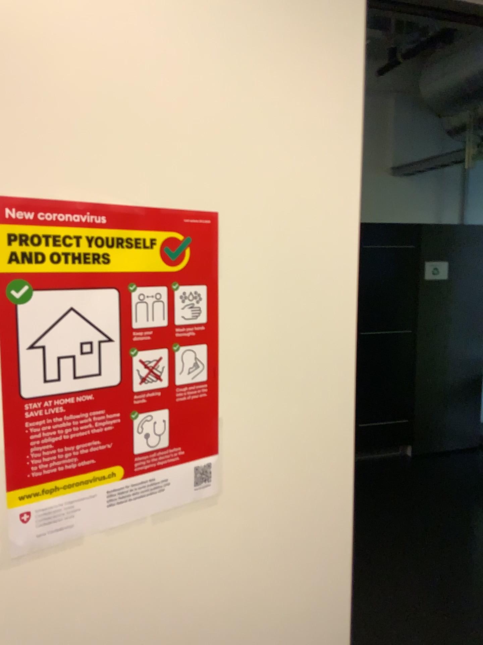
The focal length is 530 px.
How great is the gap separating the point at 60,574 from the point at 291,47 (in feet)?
2.64

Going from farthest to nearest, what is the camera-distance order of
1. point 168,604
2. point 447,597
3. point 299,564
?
point 447,597, point 299,564, point 168,604

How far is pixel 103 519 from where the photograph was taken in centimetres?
69

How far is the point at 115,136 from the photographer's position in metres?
0.66

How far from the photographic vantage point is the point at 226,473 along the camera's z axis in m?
0.81

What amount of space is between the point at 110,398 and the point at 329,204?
477 millimetres

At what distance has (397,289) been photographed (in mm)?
4180

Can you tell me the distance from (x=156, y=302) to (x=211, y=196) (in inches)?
6.8

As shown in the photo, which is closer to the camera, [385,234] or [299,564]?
[299,564]

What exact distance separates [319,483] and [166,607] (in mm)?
321

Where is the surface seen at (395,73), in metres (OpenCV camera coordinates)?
(1.12, -1.75, 3.85)

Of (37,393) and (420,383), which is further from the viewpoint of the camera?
(420,383)

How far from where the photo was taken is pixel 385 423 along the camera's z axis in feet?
14.0

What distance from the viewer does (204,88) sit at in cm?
73

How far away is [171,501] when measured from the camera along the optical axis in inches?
29.7

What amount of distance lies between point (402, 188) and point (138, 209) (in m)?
4.49

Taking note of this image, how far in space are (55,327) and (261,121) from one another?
0.42 metres

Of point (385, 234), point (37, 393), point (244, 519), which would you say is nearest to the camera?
point (37, 393)

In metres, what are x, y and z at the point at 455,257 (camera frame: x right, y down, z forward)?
(1.73, -0.47, 4.29)

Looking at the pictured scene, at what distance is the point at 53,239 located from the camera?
0.62 m

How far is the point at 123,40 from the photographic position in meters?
0.65

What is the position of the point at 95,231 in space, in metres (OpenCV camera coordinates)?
(-0.18, -0.10, 0.65)

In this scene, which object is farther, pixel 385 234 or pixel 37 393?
pixel 385 234
